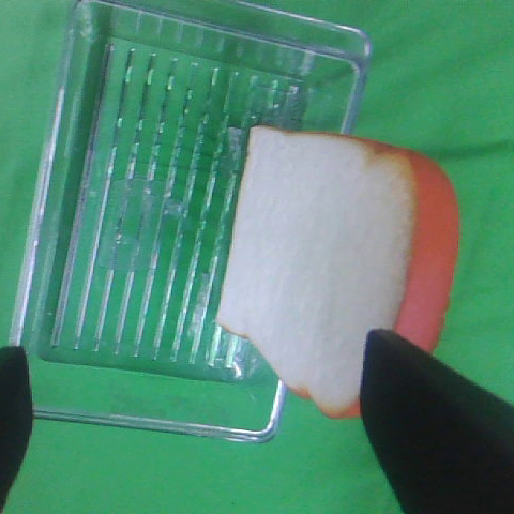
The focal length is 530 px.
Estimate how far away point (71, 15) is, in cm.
26.7
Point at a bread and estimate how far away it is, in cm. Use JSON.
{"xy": [344, 248], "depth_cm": 19.4}
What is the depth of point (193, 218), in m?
0.295
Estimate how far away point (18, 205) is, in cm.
28.0
